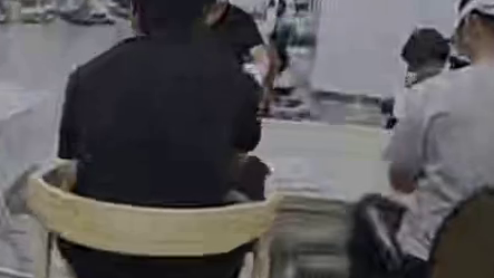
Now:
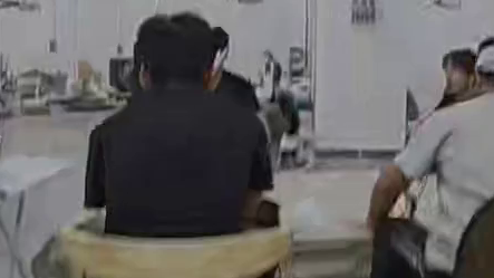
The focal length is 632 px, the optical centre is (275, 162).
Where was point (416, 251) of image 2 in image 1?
[392, 236]
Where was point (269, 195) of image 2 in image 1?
[254, 153]
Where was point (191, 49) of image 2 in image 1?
out of view
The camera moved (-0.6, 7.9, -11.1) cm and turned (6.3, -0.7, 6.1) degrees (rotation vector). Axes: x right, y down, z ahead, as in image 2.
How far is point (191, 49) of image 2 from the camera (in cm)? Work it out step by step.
Same point in image 1: out of view, so can't triangulate
Estimated depth ≈ 153.0 cm
